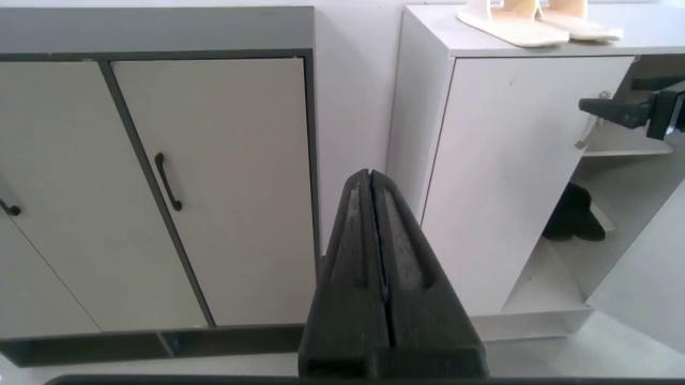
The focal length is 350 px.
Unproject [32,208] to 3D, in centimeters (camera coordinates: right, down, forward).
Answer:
(-45.7, 1.6, 52.7)

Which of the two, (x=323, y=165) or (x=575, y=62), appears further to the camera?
(x=323, y=165)

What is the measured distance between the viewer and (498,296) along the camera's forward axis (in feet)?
2.45

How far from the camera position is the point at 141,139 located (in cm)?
45.3

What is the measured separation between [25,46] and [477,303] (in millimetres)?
837

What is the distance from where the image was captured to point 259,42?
0.41m

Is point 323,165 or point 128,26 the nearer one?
point 128,26

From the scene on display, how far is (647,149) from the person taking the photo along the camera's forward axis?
582 mm

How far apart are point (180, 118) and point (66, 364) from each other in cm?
75.9

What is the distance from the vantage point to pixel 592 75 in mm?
432

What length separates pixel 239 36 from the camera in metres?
0.42

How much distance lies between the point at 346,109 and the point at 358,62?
98 millimetres

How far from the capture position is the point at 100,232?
1.832 feet

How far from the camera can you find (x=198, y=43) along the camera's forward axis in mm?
403

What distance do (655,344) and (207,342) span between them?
3.613 ft

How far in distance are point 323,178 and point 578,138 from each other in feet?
1.65

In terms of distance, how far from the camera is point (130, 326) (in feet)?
2.39

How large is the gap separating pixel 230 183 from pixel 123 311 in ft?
1.36

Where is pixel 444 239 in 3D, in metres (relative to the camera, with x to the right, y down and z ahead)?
(0.180, 0.071, 0.605)

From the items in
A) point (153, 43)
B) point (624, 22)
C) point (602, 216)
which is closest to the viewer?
point (153, 43)

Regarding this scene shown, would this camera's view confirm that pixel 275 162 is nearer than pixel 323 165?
Yes

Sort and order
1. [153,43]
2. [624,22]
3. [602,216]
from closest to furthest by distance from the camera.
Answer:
[153,43], [624,22], [602,216]

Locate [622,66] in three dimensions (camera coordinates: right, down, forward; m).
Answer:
(0.345, -0.159, 0.428)
